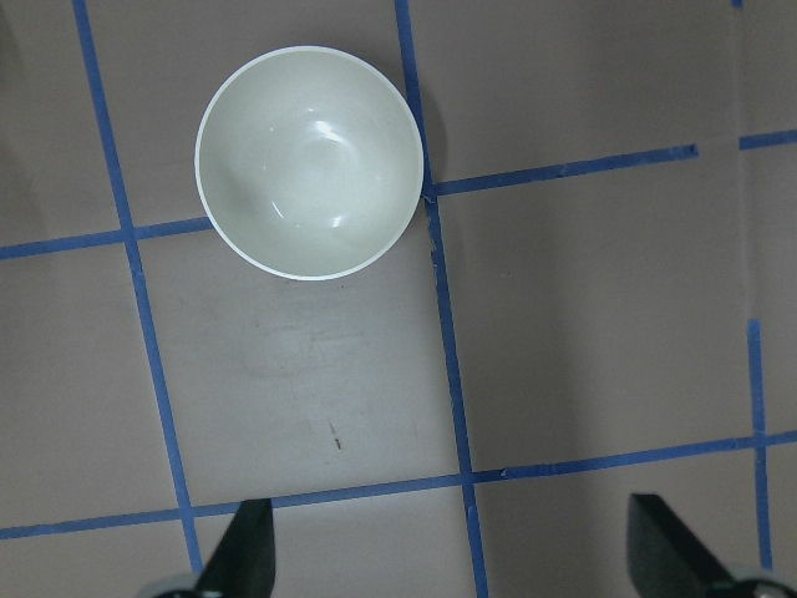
The bowl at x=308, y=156: offset from the fingertips, in the hand frame (inches)? Answer in JSON. Use signs: + is right and down and forward. -> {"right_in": -3.4, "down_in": -5.4, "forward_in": 12.0}
